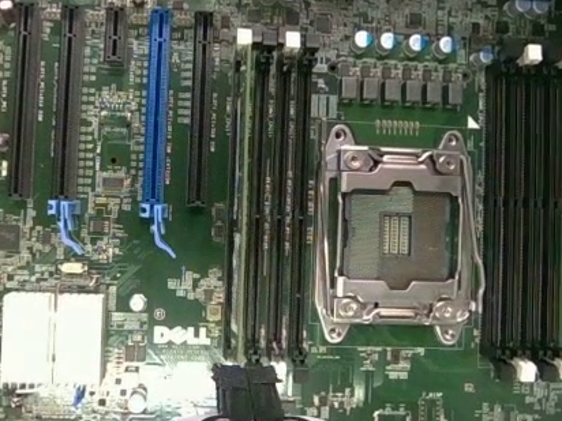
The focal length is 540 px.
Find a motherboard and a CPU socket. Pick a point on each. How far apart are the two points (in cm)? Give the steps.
Motherboard: at (240, 146), depth ≈ 25.0 cm
CPU socket: at (394, 205), depth ≈ 25.7 cm
Difference in the image plane ≈ 7.9 cm
Depth difference = 25.7 − 25.0 = 0.7 cm
Distance = √(difference in the image plane² + depth difference²) = √(7.9² + 0.7²) = 7.9 cm
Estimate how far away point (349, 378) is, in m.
0.256
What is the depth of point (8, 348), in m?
0.238
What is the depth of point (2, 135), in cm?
24.2
